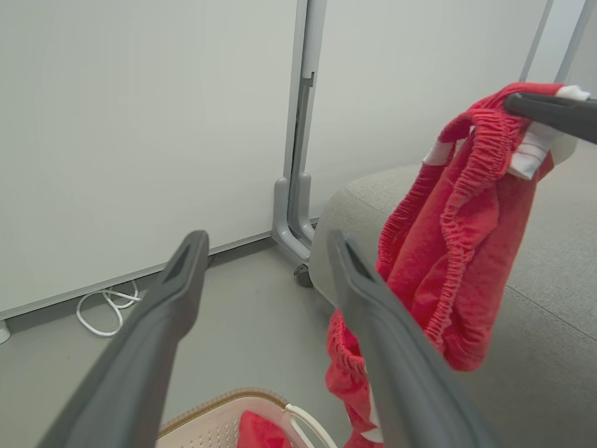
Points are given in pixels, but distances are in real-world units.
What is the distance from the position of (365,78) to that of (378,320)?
895 mm

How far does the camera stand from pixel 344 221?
57.1 cm

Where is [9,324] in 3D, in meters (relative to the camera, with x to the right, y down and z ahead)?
(-0.631, 0.223, 0.639)

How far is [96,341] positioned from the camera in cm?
62.9

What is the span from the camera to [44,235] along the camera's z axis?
556 mm

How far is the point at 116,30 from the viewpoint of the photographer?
1.579 ft

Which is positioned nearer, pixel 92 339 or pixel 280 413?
pixel 280 413

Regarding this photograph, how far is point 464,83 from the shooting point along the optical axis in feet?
3.655

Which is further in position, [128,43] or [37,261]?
[37,261]

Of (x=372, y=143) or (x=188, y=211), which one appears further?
(x=372, y=143)

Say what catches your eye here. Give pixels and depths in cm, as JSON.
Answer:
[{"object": "shorts", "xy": [459, 239], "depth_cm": 17.0}]

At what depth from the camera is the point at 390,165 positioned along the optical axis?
109.5 cm

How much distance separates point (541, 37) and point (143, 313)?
1.701 metres

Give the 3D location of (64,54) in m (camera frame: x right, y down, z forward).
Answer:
(-0.365, -0.266, 0.455)

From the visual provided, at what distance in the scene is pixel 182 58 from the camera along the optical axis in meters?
0.562

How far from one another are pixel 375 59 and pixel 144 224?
0.712 metres

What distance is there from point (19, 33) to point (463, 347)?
2.146 feet

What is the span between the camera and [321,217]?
25.31 inches
